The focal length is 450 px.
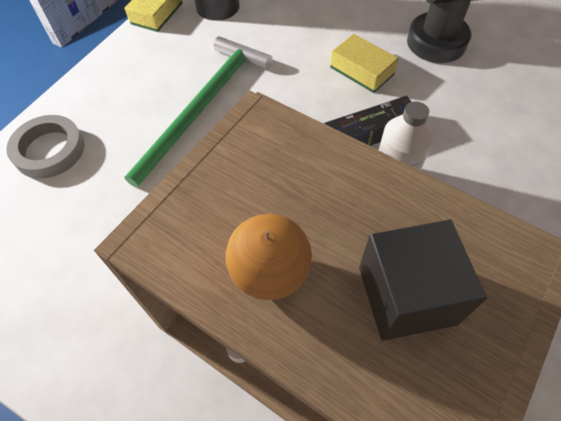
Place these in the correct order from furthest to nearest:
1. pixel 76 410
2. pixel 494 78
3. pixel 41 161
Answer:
pixel 494 78 > pixel 41 161 > pixel 76 410

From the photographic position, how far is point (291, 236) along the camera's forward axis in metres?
0.32

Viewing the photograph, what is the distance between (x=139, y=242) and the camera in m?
0.39

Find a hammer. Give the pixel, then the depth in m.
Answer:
(198, 104), 0.746 m

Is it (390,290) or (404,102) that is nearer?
(390,290)

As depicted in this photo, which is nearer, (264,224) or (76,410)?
(264,224)

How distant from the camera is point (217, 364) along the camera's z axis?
0.54 m

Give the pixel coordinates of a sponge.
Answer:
(363,62)

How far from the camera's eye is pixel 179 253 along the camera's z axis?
1.249 ft

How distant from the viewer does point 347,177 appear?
41.9 centimetres

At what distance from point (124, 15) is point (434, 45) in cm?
156.4

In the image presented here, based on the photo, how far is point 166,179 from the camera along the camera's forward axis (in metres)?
0.42

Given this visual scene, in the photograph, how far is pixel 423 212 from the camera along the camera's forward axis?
0.40m

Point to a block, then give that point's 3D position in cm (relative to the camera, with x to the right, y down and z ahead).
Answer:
[419,279], at (9.3, 4.6, 30.1)

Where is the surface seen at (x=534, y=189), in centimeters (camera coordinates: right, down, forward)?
(38.2, -3.1, 67.8)

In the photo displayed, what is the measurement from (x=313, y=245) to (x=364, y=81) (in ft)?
1.59

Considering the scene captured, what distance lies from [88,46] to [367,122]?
1.54 meters

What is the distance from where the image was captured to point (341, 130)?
0.69m

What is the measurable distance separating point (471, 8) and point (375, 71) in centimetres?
31.6

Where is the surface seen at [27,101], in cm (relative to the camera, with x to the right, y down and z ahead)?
(-93.7, -40.4, 167.1)
